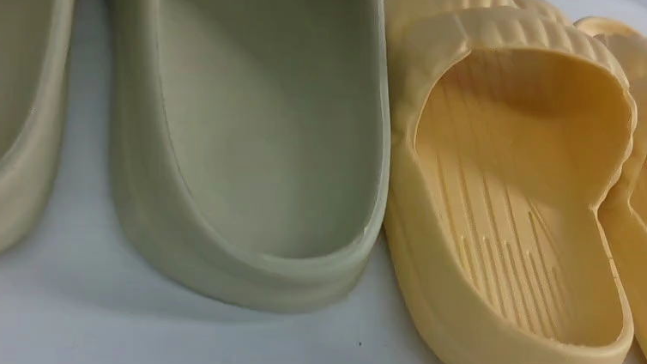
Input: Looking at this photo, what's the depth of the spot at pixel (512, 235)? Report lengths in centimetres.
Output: 28.3
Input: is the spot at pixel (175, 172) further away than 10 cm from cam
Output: Yes.
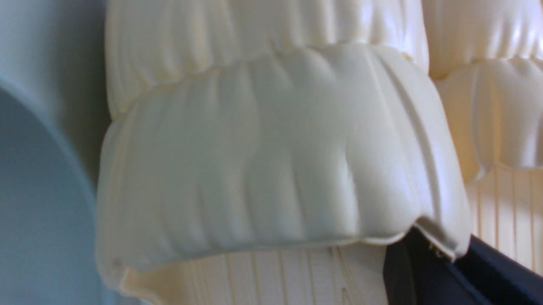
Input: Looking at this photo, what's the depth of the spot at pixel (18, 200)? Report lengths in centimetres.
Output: 14.4
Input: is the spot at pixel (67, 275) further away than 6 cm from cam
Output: Yes.
